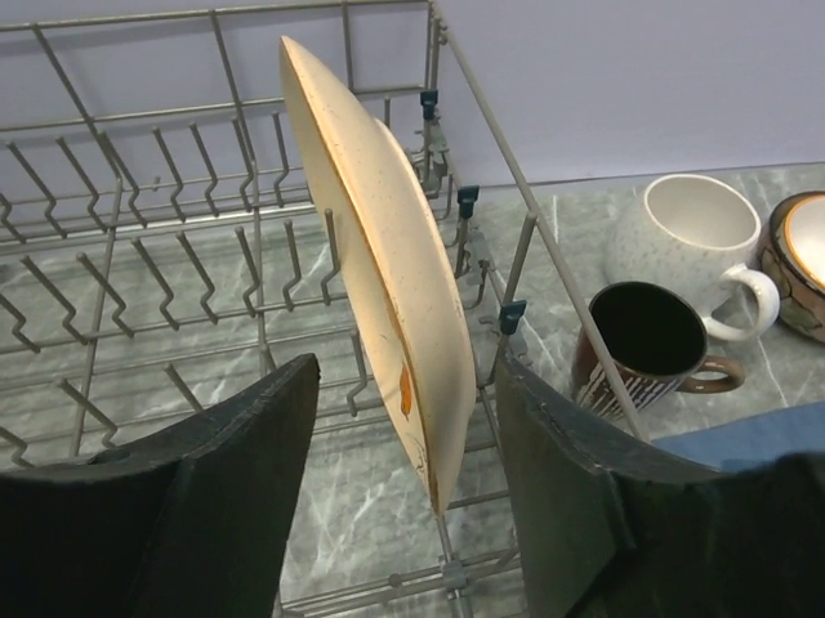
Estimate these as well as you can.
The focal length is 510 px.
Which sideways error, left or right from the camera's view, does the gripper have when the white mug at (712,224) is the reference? Left.
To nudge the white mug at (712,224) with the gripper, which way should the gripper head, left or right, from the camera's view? Right.
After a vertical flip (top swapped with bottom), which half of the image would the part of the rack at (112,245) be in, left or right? Left.
